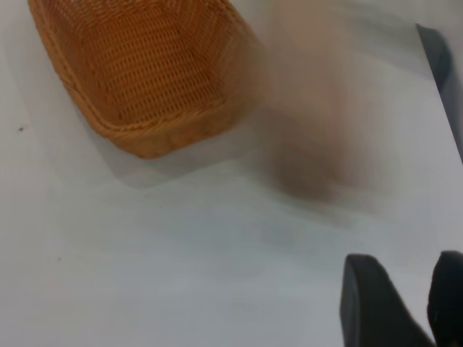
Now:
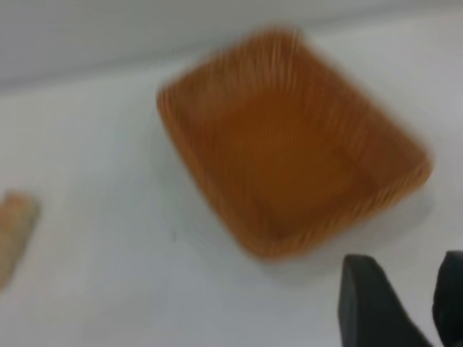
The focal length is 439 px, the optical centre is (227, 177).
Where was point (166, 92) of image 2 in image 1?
out of view
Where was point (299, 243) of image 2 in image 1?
[150, 124]
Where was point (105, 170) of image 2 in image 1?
out of view
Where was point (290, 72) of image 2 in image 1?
out of view
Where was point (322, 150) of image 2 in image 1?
[188, 68]
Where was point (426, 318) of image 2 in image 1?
[251, 213]
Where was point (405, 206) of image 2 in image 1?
[251, 125]
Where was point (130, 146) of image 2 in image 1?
out of view
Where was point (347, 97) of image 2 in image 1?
[217, 19]
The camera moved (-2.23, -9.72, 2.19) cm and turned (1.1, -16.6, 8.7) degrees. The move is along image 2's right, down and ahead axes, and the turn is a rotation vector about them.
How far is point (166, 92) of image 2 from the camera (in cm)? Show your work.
Same point in image 1: out of view, so can't triangulate
Depth by eye: about 55.2 cm
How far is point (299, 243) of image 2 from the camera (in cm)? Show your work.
Same point in image 1: (150, 124)
Lens distortion: small
Without the rotation = (150, 124) rotated by (-1.1, 16.6, -8.7) degrees = (271, 136)
Parallax in y = 136 - 243 = -107 px
Pixels from centre = 136 - 177 = -41 px
Depth = (focal length * move down - pixels from centre * move ahead) / parallax = (439 * (-9.72) - (-41) * 2.19) / (-107) = (-4267.08 - (-89.79)) / (-107) = -4177.29 / (-107) = 39.0 cm
